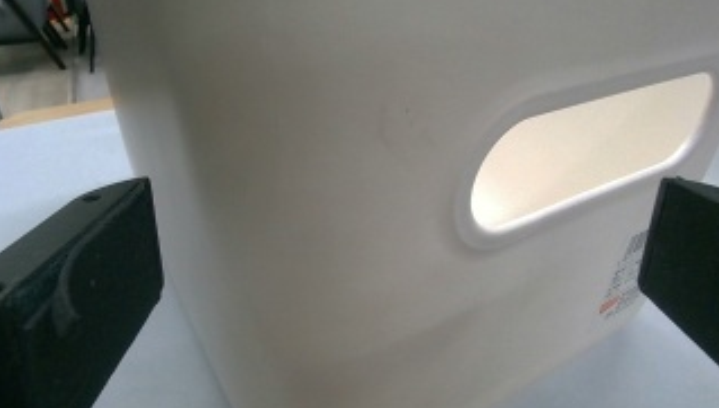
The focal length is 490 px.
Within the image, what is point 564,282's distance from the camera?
0.160 meters

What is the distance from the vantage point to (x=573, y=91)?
0.362 ft

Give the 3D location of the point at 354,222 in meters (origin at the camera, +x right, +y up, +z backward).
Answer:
(-0.001, -0.004, -0.101)

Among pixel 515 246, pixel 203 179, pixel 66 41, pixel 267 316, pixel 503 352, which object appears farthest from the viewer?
pixel 66 41

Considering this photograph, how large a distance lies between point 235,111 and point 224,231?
0.071ft

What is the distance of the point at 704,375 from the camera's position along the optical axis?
0.633ft

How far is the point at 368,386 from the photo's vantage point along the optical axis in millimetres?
135

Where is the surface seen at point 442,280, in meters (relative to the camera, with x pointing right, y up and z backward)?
(0.021, -0.019, -0.126)

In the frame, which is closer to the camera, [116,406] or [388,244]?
[388,244]

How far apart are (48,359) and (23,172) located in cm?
34.0

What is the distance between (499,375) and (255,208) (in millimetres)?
118

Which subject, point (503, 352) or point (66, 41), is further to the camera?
point (66, 41)

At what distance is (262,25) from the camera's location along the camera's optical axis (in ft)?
0.255

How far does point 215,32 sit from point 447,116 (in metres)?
0.046

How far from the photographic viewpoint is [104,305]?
7.4cm

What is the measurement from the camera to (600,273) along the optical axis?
0.564 feet

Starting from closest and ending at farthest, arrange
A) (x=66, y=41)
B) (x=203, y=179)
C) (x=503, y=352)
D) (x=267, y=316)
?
(x=203, y=179) < (x=267, y=316) < (x=503, y=352) < (x=66, y=41)

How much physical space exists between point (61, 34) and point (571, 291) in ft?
11.331

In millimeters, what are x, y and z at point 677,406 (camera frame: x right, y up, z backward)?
(115, -74, -182)

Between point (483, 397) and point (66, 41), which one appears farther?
point (66, 41)

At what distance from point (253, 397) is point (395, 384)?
0.040m

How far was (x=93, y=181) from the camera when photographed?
1.077 feet

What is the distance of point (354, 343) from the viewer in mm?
122
